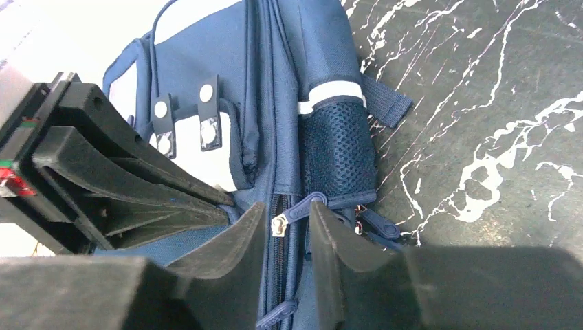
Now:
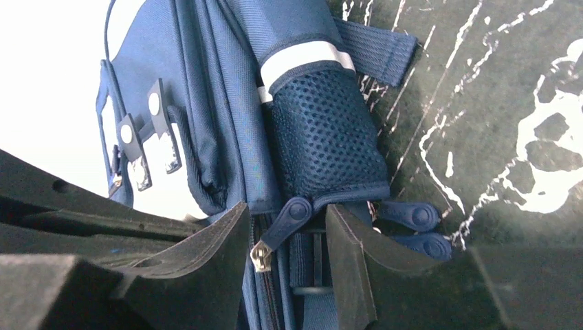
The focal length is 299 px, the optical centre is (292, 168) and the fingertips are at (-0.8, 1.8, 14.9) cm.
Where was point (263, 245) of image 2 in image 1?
[283, 217]
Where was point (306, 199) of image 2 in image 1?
[324, 195]
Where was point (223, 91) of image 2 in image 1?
[272, 99]
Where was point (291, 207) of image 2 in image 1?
[312, 198]
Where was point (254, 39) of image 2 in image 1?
[311, 68]
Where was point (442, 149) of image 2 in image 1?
[415, 175]
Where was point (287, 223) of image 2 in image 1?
[305, 208]
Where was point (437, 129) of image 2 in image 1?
[414, 162]
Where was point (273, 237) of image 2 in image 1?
[292, 215]
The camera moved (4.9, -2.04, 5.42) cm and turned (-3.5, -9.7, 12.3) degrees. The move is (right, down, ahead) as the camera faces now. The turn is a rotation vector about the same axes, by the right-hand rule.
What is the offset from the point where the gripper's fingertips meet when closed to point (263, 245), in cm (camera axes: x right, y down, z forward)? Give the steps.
Match in image 1: (283, 217)
Lens distortion: small
With the camera's turn undone = (283, 217) rotated by (3.5, 9.7, -12.3) degrees = (342, 194)
Shift in x = 342 - 263 = 79 px
Pixels from centre = 342 - 292 = 50 px
Depth = (focal length * move right - pixels from centre * move ahead) / shift = (299 * 4.9 - 50 * 5.42) / 79 = (1465.1 - 271) / 79 = 1194.1 / 79 = 15.1 cm
Right of the camera = (x - centre x) * depth / focal length = (263 - 292) * 15.1 / 299 = -1.5 cm
Down from the camera = (y - centre y) * depth / focal length = (245 - 168) * 15.1 / 299 = 3.9 cm
Offset = (right, down, depth) - fingertips = (-1.5, 3.9, 15.1) - (-0.8, 1.8, 14.9) = (-0.7, 2.1, 0.2) cm
If I closed now, would that point be between the fingertips? maybe
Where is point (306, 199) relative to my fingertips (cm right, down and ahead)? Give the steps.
Match in image 1: (324, 195)
Lens distortion: small
With the camera's turn undone = (324, 195) rotated by (3.5, 9.7, -12.3) degrees = (379, 164)
Shift in x = 379 - 306 = 73 px
Pixels from centre = 379 - 292 = 87 px
Depth = (focal length * move right - pixels from centre * move ahead) / shift = (299 * 4.9 - 87 * 5.42) / 73 = (1465.1 - 471.54) / 73 = 993.56 / 73 = 13.6 cm
Right of the camera = (x - centre x) * depth / focal length = (306 - 292) * 13.6 / 299 = 0.6 cm
Down from the camera = (y - centre y) * depth / focal length = (199 - 168) * 13.6 / 299 = 1.4 cm
Offset = (right, down, depth) - fingertips = (0.6, 1.4, 13.6) - (-0.8, 1.8, 14.9) = (1.4, -0.4, -1.3) cm
If I closed now, would that point be between the fingertips? maybe
